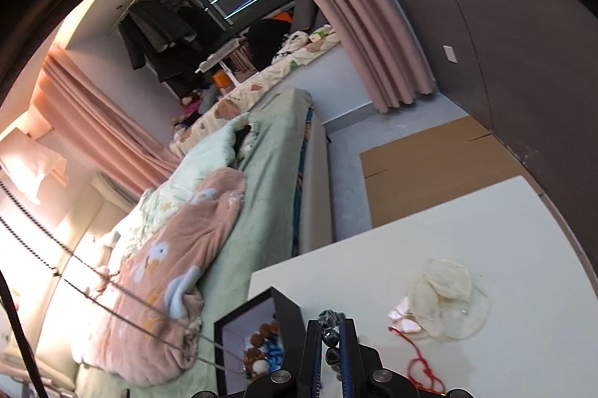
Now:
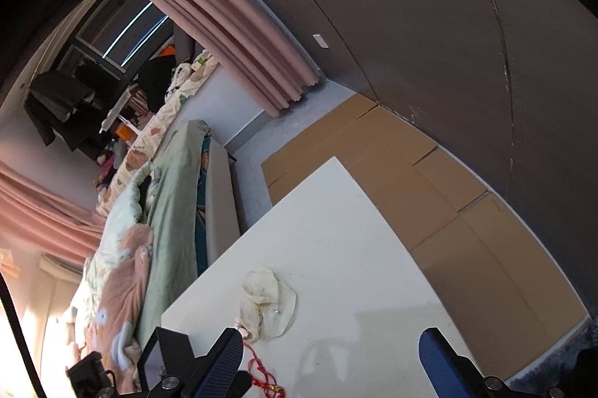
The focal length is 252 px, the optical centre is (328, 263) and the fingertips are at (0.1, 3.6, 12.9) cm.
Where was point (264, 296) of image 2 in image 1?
[452, 290]
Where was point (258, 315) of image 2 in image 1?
[437, 309]
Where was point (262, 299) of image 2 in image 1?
[449, 293]
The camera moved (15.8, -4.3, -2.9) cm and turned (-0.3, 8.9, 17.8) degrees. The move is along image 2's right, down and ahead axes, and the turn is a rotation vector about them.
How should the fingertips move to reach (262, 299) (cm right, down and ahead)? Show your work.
In image 1: (449, 293)
Lens distortion: too large to triangulate
Estimated depth ≈ 26.5 cm
Right of the camera ≈ -7.2 cm
Down from the camera ≈ 3.9 cm
From the fingertips = (right, down, depth) - fingertips = (-7.2, 3.9, 26.5) - (0.1, 3.6, 12.9) = (-7.3, 0.3, 13.6) cm
Between the fingers? no
